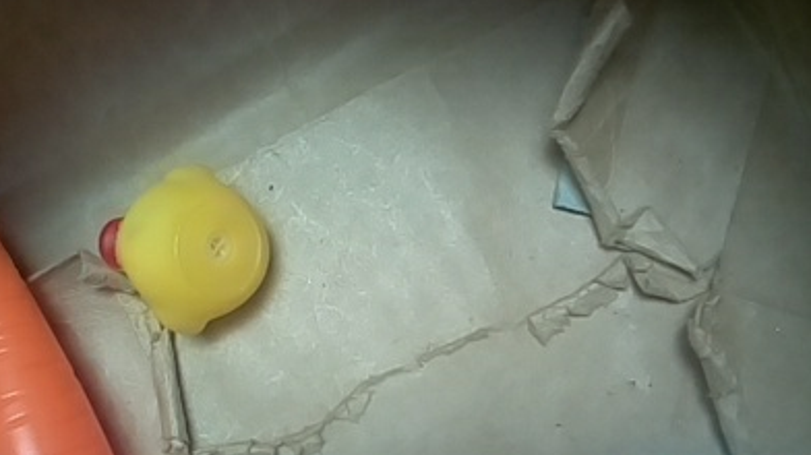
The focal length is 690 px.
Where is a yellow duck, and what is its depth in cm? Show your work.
Location: (195, 247)
Opposite edges: (147, 192), (241, 308)
Apparent size = √((241 - 147)² + (308 - 192)²) = 149 px
Physical size ≈ 3.1 cm
Distance from the camera = focal length · physical size / apparent size = 690 · 3.1 / 149 = 14.4 cm
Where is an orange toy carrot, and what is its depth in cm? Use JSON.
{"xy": [46, 410], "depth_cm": 13.8}
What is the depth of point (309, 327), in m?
0.156
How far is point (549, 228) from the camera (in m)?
0.152
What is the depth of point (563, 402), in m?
0.147
